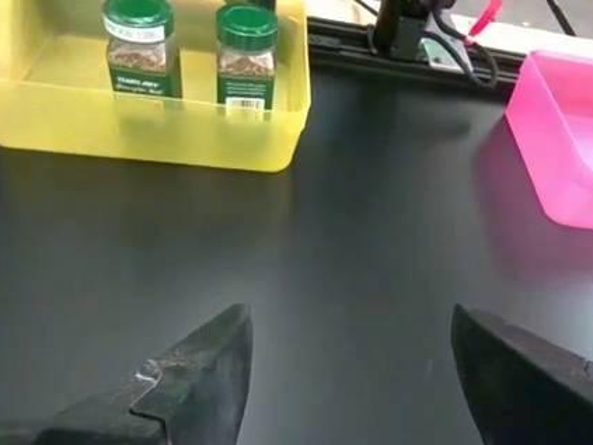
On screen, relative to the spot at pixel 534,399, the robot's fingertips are higher.
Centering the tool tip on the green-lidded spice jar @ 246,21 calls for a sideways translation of 63 millimetres to the left.
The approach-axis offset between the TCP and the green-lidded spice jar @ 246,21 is 258 millimetres.
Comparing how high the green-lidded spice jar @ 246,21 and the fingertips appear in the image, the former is higher.
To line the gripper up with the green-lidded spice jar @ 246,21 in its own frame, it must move 94 millimetres up.
